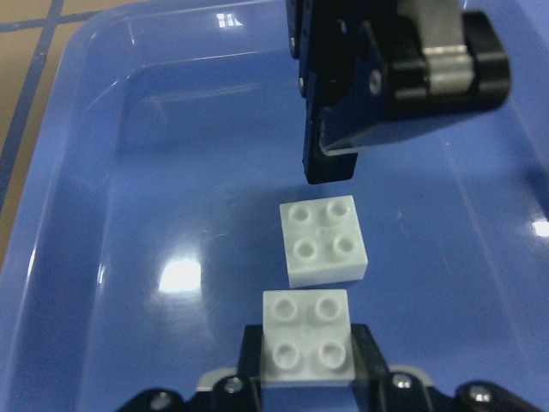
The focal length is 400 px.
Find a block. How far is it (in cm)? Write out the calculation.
Position in the image: (324, 251)
Opposite edges: (319, 199), (329, 282)
Apparent size = √((329 - 319)² + (282 - 199)²) = 84 px
Actual size ≈ 3.5 cm
Distance = focal length × actual size / apparent size = 400 × 3.5 / 84 = 16.7 cm
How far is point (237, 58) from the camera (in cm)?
24.8
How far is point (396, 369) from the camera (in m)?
0.153
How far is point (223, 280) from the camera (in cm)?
17.8
